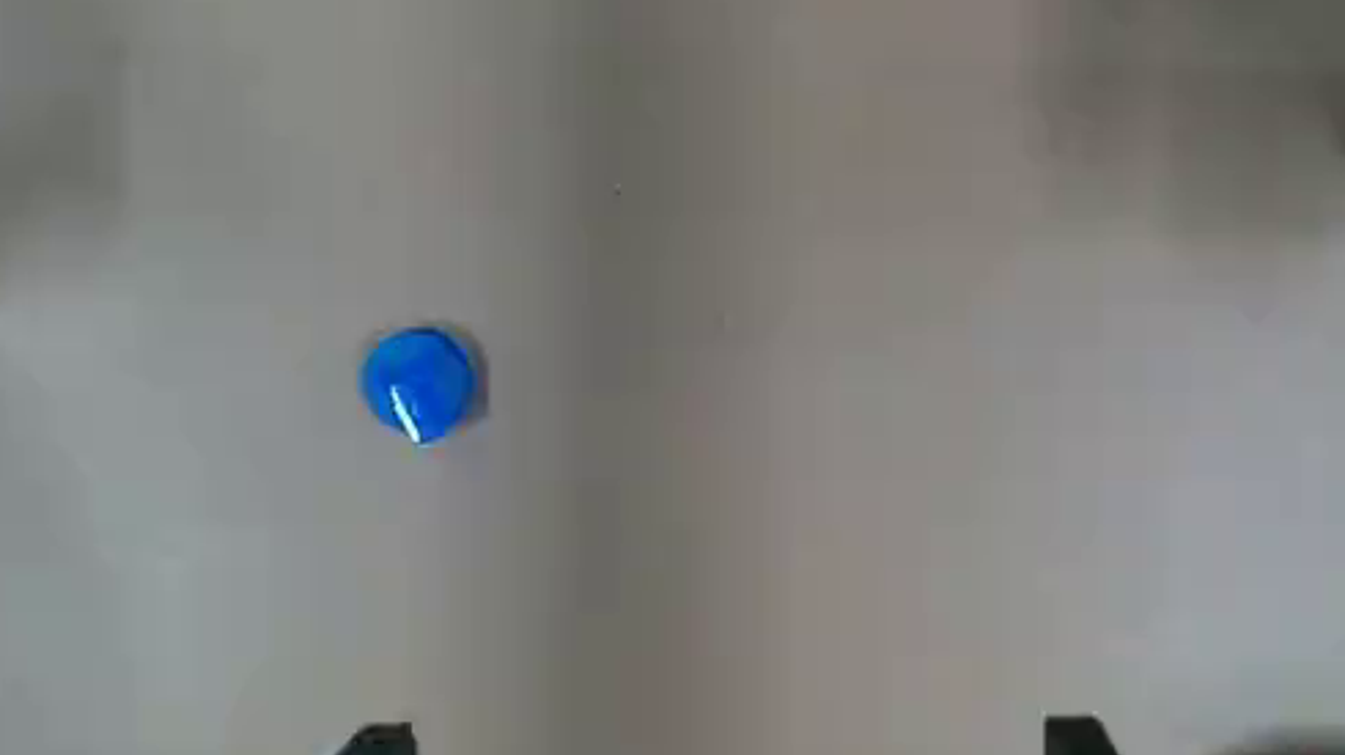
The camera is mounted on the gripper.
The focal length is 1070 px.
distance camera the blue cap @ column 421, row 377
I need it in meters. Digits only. 0.602
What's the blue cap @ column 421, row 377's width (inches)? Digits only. 2.6
